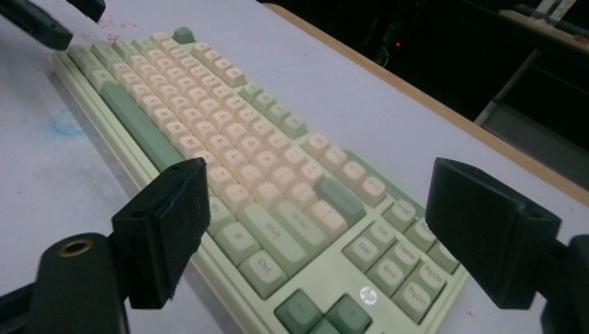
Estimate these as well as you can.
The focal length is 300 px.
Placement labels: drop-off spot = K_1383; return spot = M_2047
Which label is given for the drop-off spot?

The drop-off spot is labelled K_1383.

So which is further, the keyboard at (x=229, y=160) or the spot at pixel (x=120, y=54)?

the spot at pixel (x=120, y=54)

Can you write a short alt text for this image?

Black gripper jaws in front of a pastel green and cream keyboard on a light tabletop.

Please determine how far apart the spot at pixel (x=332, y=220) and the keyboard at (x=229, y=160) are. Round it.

about 0.08 m

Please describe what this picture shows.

A green and cream keyboard lies on a pale, slightly marked table, with dark gripper fingers reaching in at the lower left and right.

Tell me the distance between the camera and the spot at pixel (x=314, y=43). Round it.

about 0.51 m

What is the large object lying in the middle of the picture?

A computer keyboard

